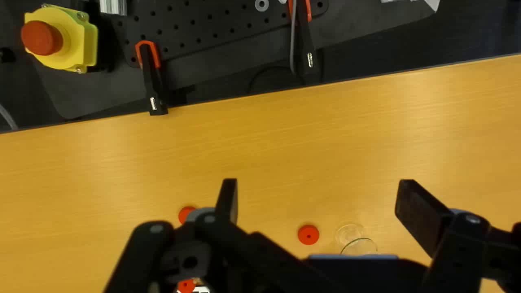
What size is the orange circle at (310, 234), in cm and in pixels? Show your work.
True size ~ 3.8 cm
Edges: (297, 234), (319, 234)
Apparent size = 319 - 297 = 22 px
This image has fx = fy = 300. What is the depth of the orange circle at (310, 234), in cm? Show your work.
Depth = focal length * true size / apparent size = 300 * 3.8 / 22 = 51.8 cm
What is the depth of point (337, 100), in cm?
46.1
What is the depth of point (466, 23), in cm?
105.8
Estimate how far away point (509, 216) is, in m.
0.51
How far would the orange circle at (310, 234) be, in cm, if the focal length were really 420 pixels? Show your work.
Depth = focal length * true size / apparent size = 420 * 3.8 / 22 = 72.5 cm
